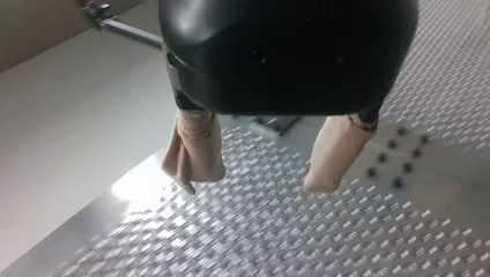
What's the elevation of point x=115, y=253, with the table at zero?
Its height is 0 mm.
